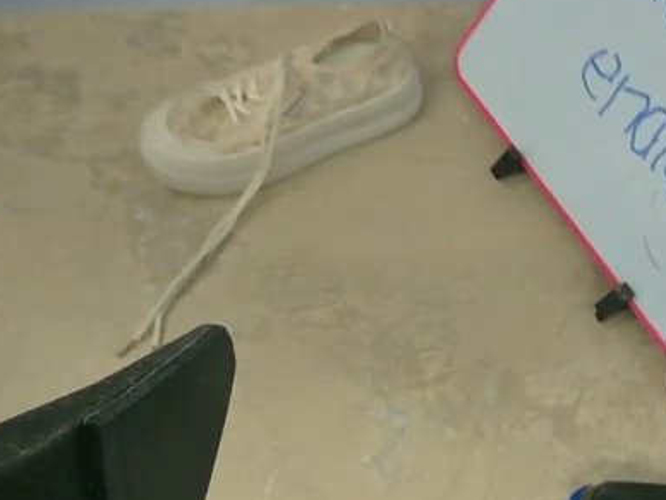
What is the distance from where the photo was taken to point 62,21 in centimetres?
80.9

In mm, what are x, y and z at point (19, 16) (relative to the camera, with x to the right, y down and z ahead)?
(-313, -238, 821)

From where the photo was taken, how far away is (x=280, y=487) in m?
0.561

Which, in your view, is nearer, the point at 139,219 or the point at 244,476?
the point at 244,476

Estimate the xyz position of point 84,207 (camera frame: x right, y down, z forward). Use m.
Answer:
(-0.214, -0.037, 0.701)

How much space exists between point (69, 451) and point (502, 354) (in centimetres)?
51.3

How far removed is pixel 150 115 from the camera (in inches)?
26.76

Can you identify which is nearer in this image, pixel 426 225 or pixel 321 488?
pixel 321 488

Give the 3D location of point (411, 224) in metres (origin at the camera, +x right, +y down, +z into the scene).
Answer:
(0.069, -0.022, 0.639)

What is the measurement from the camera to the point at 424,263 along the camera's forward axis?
621 mm

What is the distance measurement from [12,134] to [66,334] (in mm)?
219

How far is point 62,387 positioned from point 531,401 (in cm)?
36.8

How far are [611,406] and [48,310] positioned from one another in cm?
46.3

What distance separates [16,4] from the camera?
2.725 feet

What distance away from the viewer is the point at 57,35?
80.2cm

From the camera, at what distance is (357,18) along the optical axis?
0.753m

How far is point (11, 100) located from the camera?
77.0 cm

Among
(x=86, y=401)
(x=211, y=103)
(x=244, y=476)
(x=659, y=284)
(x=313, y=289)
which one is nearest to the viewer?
(x=86, y=401)

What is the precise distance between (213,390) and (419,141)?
0.554m

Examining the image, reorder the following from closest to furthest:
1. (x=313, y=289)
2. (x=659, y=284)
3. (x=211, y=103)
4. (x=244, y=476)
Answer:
(x=659, y=284), (x=244, y=476), (x=313, y=289), (x=211, y=103)

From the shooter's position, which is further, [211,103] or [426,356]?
[211,103]

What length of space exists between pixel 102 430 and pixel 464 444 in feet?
1.590

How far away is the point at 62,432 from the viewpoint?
0.097 meters
